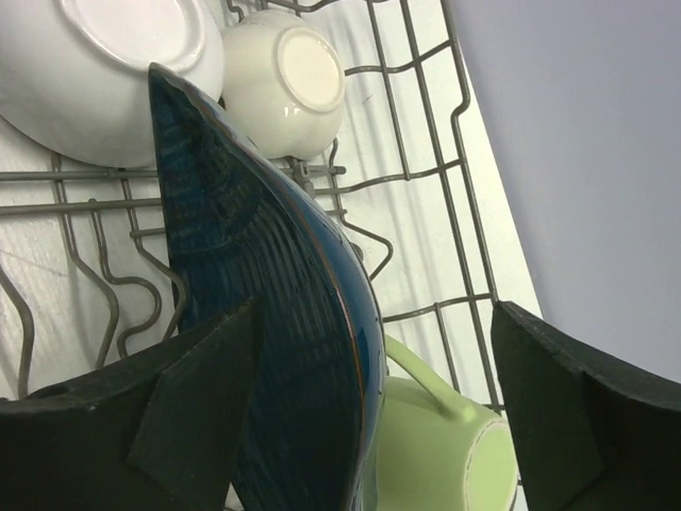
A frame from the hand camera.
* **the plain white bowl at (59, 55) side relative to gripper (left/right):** left
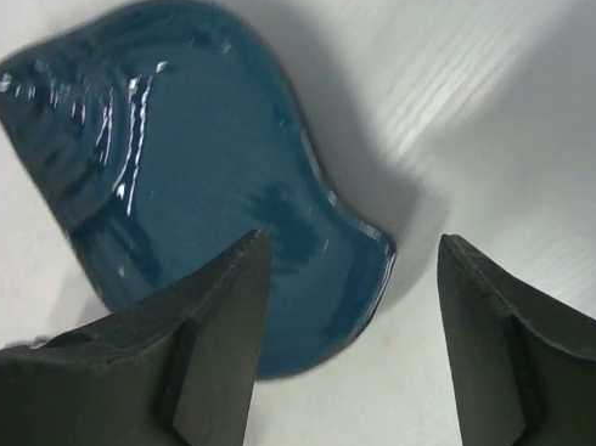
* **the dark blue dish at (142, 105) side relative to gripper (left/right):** left
